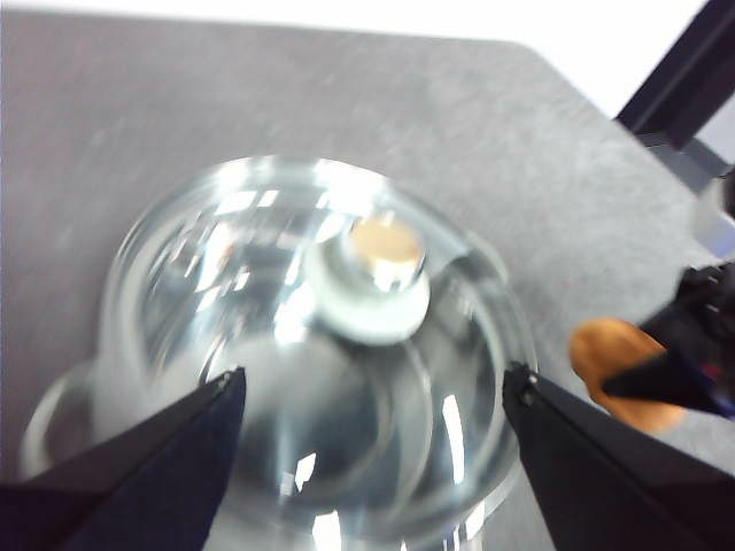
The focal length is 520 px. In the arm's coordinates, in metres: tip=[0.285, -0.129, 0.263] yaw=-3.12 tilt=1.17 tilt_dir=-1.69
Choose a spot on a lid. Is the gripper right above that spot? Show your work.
Lid: at (376, 444)
Going straight down, the gripper lands at: (284, 535)
Error right in the image ≈ 0.074 m
Error up in the image ≈ 0.101 m
Image right, in the arm's axes = (cos(yaw), sin(yaw)) = (cos(-3.12), sin(-3.12)) = (-1.000, -0.022)
Image up, in the arm's axes = (-sin(yaw), cos(yaw)) = (0.022, -1.000)
Move = error right × image right + error up × image up = 0.074 × (-1.000, -0.022) + 0.101 × (0.022, -1.000) = (-0.072, -0.103) m
Target = tip + move = (0.285, -0.129) + (-0.072, -0.103) = (0.213, -0.232) m
Length of the move = √((-0.072)² + (-0.103)²) = 0.126 m
Lined up (within 0.02 m)? 0.126 ≥ 0.02, so no
